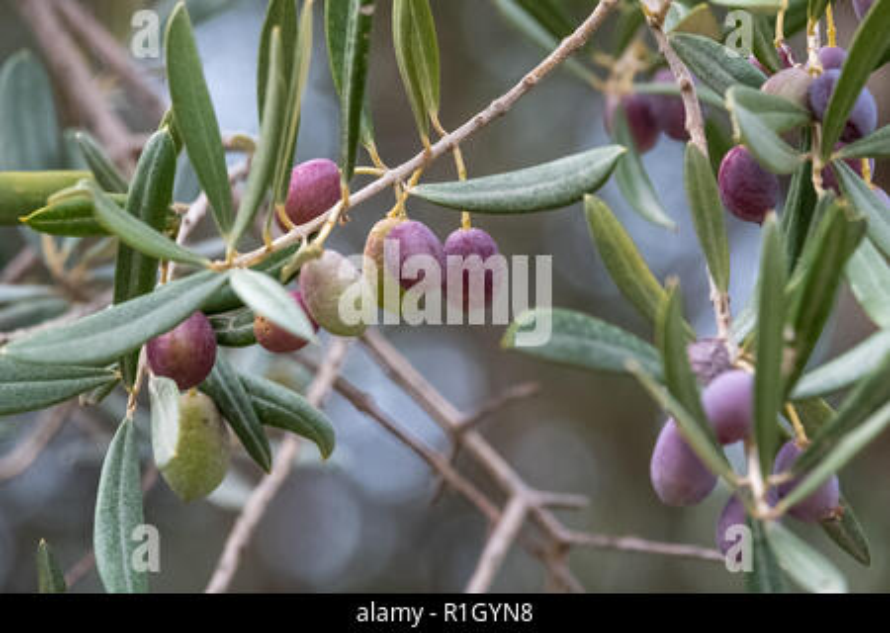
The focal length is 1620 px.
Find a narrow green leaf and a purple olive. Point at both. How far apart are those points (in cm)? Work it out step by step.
Narrow green leaf: at (770, 345), depth ≈ 35.0 cm
Purple olive: at (679, 469), depth ≈ 38.3 cm
Offset across the image ≈ 3.4 cm
Depth offset = 38.3 - 35.0 = 3.3 cm
Straight-line distance = √(offset across the image² + depth offset²) = √(3.4² + 3.3²) = 4.7 cm
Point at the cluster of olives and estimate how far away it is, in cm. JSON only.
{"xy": [728, 430], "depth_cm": 36.4}
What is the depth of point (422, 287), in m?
0.421
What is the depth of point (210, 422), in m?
0.441
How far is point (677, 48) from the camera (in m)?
0.460
